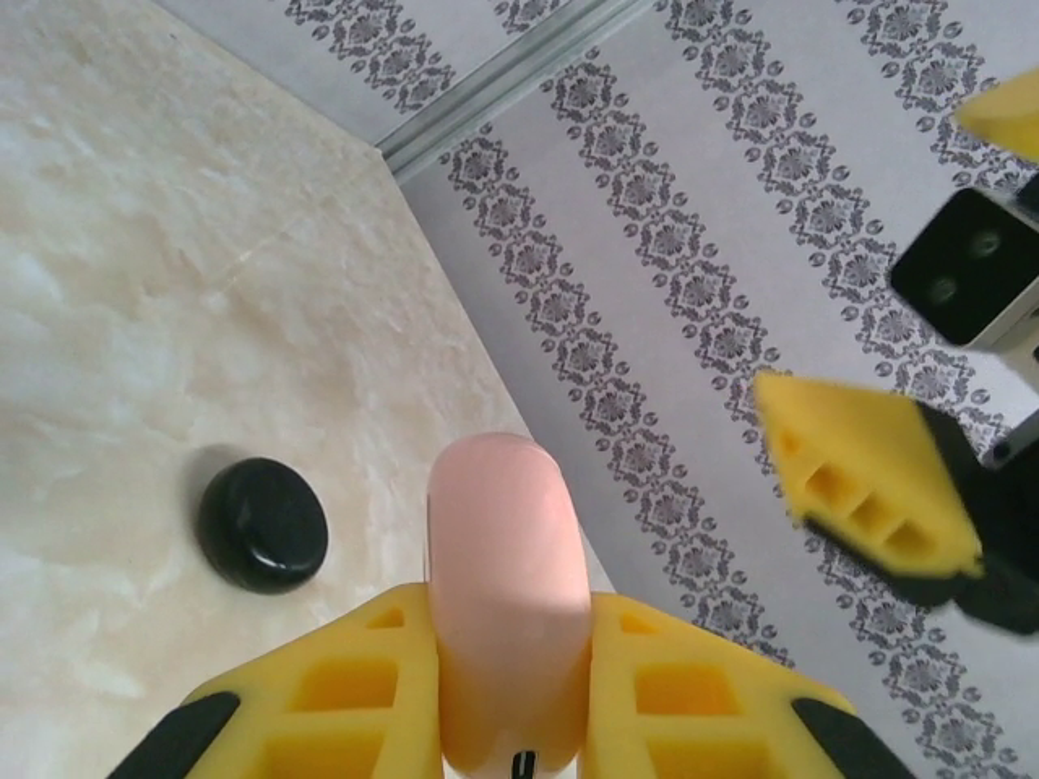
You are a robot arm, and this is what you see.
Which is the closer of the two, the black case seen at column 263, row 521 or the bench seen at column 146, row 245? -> The black case, by the look of it.
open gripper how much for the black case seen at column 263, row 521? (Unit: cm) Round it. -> The black case seen at column 263, row 521: about 5 cm.
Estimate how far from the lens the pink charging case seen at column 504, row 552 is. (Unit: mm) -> Depth: 75 mm.
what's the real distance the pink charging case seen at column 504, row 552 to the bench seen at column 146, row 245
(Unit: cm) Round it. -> About 25 cm apart.
